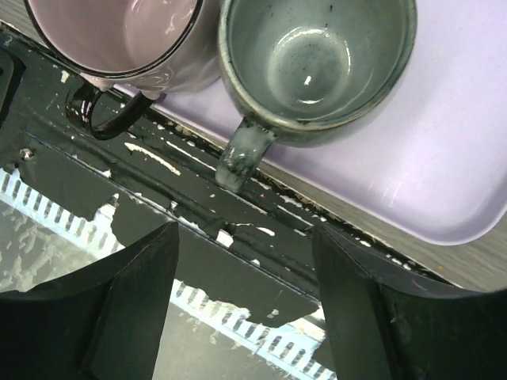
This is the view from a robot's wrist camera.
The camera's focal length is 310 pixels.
- What left-right shift would put the TCP in line with the grey-green cup?
- 1.7 inches to the right
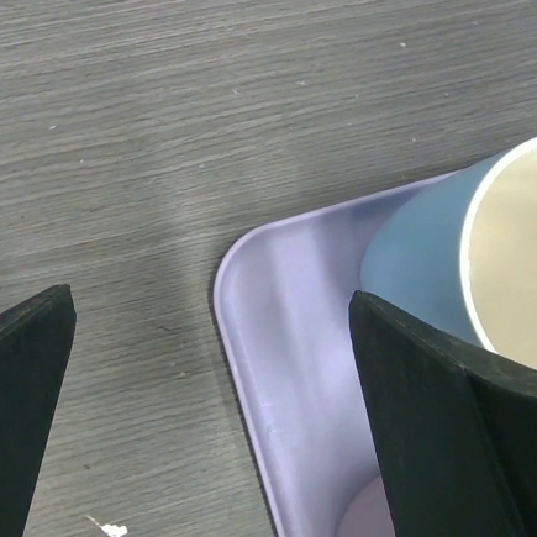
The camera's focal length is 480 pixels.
- What left-right shift would put the TCP in line with the light blue cup?
- 2.8 inches to the right
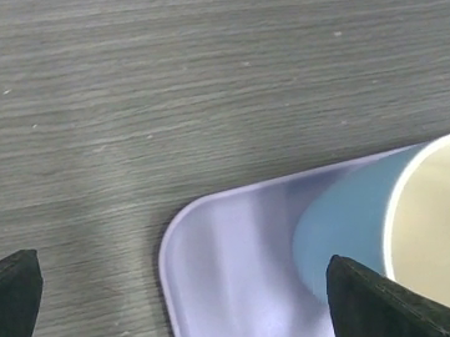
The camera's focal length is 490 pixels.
- What left-right shift would put the TCP in line with the lavender tray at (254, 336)?
- 1.4 inches to the right
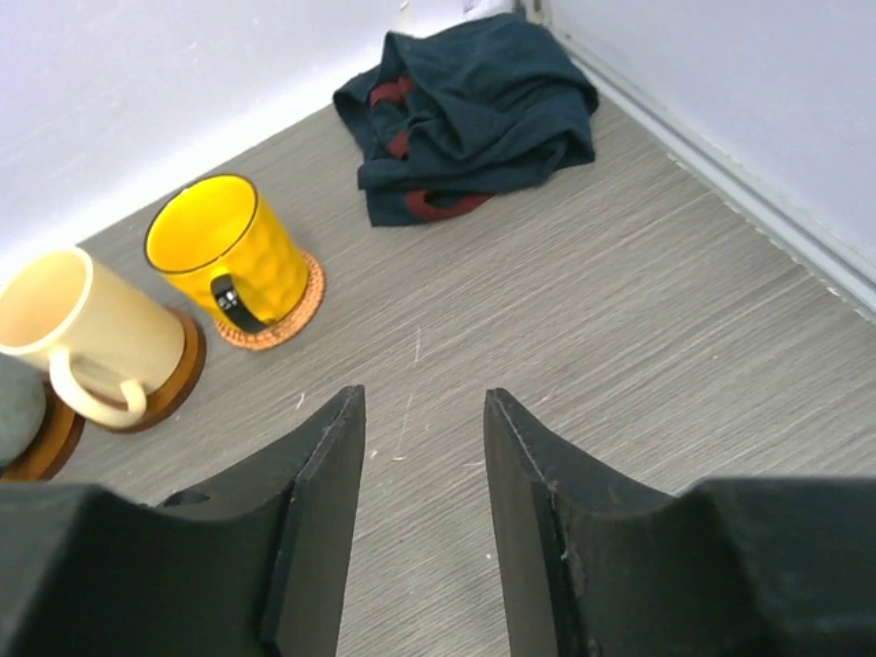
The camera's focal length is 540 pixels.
- What left-right shift would put the TCP in line with the woven coaster at (303, 314)?
- 3.8 inches to the left
